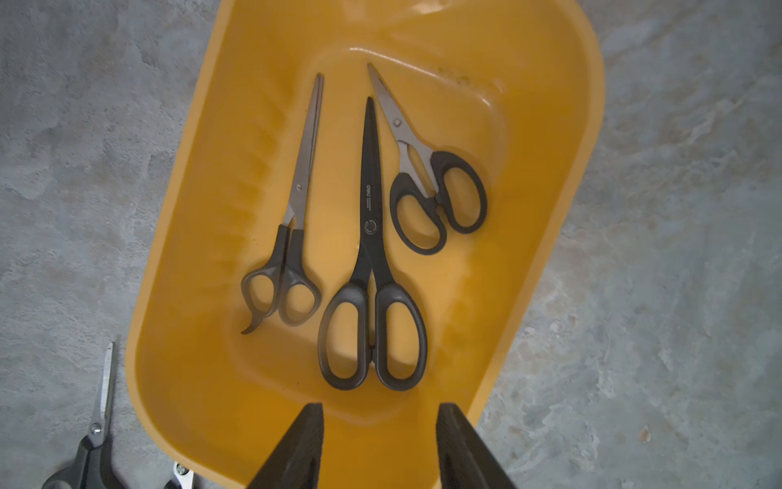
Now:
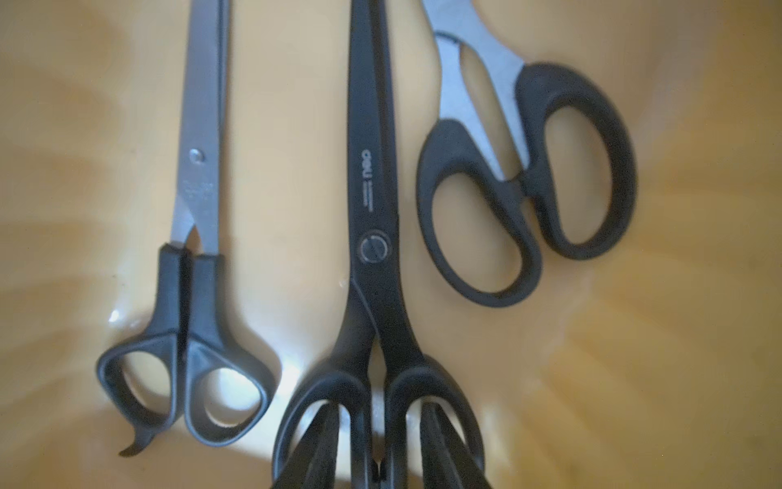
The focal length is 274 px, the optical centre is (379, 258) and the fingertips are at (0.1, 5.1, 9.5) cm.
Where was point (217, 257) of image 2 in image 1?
[302, 230]
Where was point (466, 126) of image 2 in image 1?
[410, 175]
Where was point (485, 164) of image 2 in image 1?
[419, 191]
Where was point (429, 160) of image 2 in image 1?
[394, 189]
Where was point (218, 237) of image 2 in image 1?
[303, 222]
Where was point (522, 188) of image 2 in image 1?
[435, 201]
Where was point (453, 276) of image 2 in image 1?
[407, 241]
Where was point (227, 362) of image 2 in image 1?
[302, 281]
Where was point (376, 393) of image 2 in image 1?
[371, 300]
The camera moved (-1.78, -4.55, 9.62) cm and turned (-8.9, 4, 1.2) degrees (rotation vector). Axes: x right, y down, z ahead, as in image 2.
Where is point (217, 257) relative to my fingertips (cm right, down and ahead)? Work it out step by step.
In image 1: (302, 230)
Lens distortion: small
With the camera's turn undone = (302, 230) rotated by (8.9, -4, -1.2) degrees = (277, 187)
Shift in y = 187 - 257 = -70 px
Pixels from centre = 187 - 258 = -71 px
Depth = (focal length * move down - pixels from centre * move ahead) / shift = (274 * (-4.55) - (-71) * 9.62) / (-70) = (-1246.7 - (-683.02)) / (-70) = -563.68 / (-70) = 8.1 cm
Right of the camera = (x - centre x) * depth / focal length = (217 - 379) * 8.1 / 274 = -4.8 cm
Down from the camera = (y - centre y) * depth / focal length = (257 - 258) * 8.1 / 274 = 0.0 cm
Offset = (right, down, depth) - fingertips = (-4.8, 0.0, 8.1) - (0.1, 5.1, 9.5) = (-4.9, -5.1, -1.4) cm
If I closed now, would that point be between the fingertips? no
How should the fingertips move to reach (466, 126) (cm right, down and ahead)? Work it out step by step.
In image 1: (410, 175)
Lens distortion: small
With the camera's turn undone = (410, 175) rotated by (8.9, -4, -1.2) degrees = (390, 126)
Shift in x = 390 - 466 = -76 px
Pixels from centre = 390 - 379 = 11 px
Depth = (focal length * move right - pixels from centre * move ahead) / shift = (274 * (-1.78) - 11 * 9.62) / (-76) = (-487.72 - 105.82) / (-76) = -593.54 / (-76) = 7.8 cm
Right of the camera ≈ 2.5 cm
Down from the camera ≈ -3.5 cm
Offset = (right, down, depth) - fingertips = (2.5, -3.5, 7.8) - (0.1, 5.1, 9.5) = (2.4, -8.6, -1.7) cm
If I closed now, would that point be between the fingertips? no
